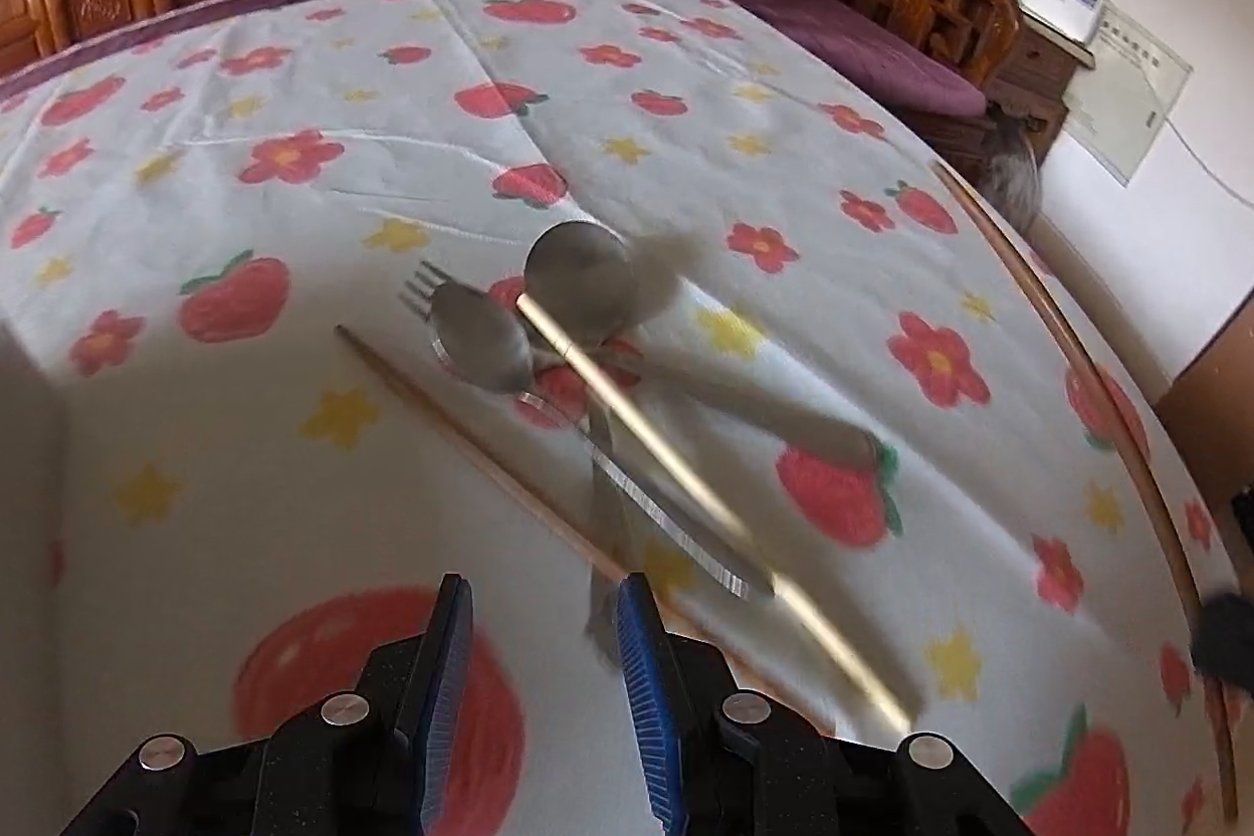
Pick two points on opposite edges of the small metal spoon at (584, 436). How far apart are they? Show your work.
True span ≈ 14.1 cm
Opposite edges: (432, 293), (751, 593)
Apparent span = √((751 - 432)² + (593 - 293)²) = 438 px
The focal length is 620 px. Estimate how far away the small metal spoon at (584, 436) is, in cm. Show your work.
Depth = focal length · true span / apparent span = 620 · 14.1 / 438 = 20.0 cm
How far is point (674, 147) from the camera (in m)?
0.309
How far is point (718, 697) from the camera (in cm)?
8.4
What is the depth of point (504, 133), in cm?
30.0
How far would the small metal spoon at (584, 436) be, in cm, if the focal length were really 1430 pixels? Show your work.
Depth = focal length · true span / apparent span = 1430 · 14.1 / 438 = 46.0 cm
